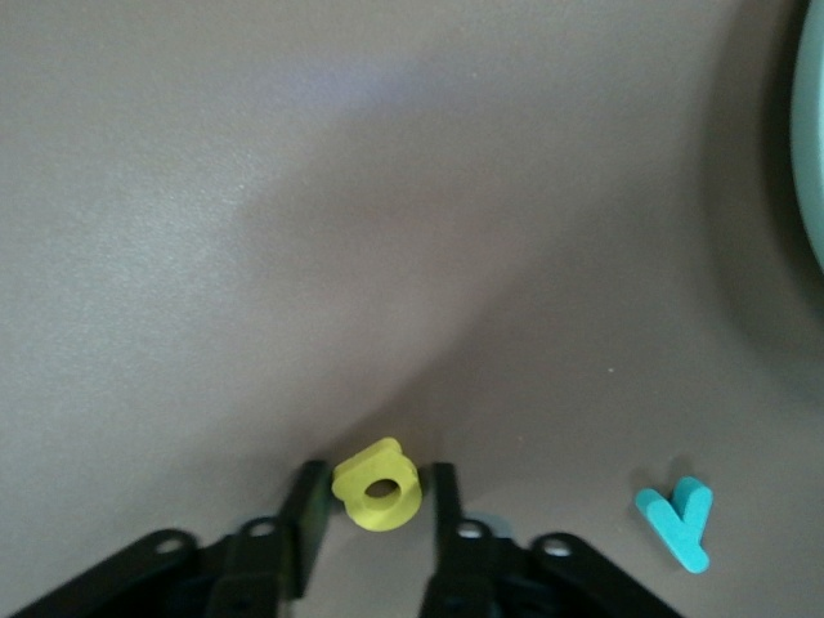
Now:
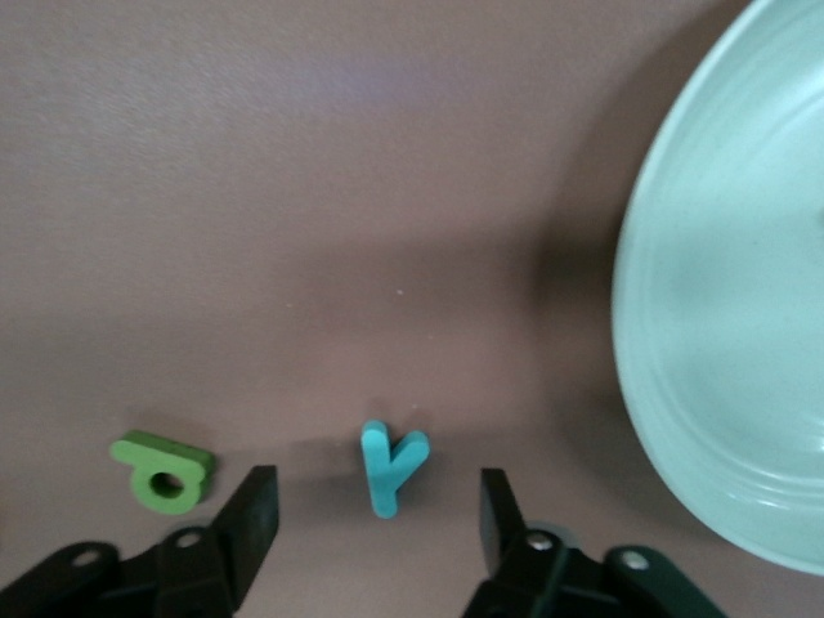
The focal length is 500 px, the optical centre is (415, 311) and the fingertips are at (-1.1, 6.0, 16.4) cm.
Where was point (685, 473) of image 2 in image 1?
out of view
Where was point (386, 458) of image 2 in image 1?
[677, 519]
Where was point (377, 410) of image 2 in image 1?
[640, 477]
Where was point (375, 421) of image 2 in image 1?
[644, 490]
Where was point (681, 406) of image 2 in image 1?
out of view
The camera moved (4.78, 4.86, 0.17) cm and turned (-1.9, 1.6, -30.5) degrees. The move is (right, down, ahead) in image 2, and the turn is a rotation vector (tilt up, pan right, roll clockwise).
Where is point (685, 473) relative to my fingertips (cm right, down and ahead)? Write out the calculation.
Match in image 1: out of view, so can't triangulate
Depth by eye ≈ 15.9 cm
Right of the camera = (x − centre x) × depth ÷ focal length = (685 − 415) × 15.9 ÷ 500 = 8.6 cm
Down from the camera = (y − centre y) × depth ÷ focal length = (473 − 311) × 15.9 ÷ 500 = 5.2 cm
From the fingertips = (right, down, depth) − fingertips = (8.6, 5.2, 15.9) − (-1.1, 6.0, 16.4) = (9.7, -0.8, -0.5) cm
Would closing now pinch that exact spot? no
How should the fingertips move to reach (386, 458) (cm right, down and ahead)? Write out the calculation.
Match in image 1: (677, 519)
Lens distortion: small
With the camera's turn undone = (677, 519) rotated by (1.9, -1.6, 30.5) degrees = (523, 596)
Shift in y = 596 − 458 = 138 px
Pixels from centre = 596 − 311 = 285 px
Depth = (focal length × move down − pixels from centre × move ahead) ÷ shift = (500 × 4.86 − 285 × 0.17) ÷ 138 = (2430 − 48.45) ÷ 138 = 2381.55 ÷ 138 = 17.3 cm
Right of the camera = (x − centre x) × depth ÷ focal length = (386 − 415) × 17.3 ÷ 500 = -1.0 cm
Down from the camera = (y − centre y) × depth ÷ focal length = (458 − 311) × 17.3 ÷ 500 = 5.1 cm
From the fingertips = (right, down, depth) − fingertips = (-1.0, 5.1, 17.3) − (-1.1, 6.0, 16.4) = (0.1, -0.9, 0.9) cm
Would closing now pinch that exact spot? maybe
